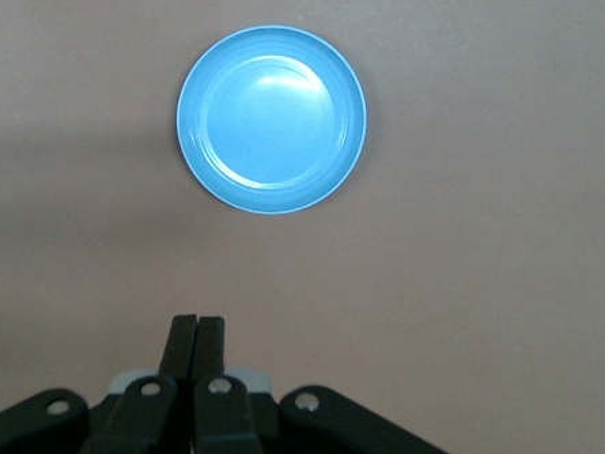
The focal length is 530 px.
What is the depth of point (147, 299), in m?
0.610
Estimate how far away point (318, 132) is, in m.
0.565
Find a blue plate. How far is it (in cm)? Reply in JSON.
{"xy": [271, 121], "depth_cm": 56.6}
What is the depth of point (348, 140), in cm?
55.8
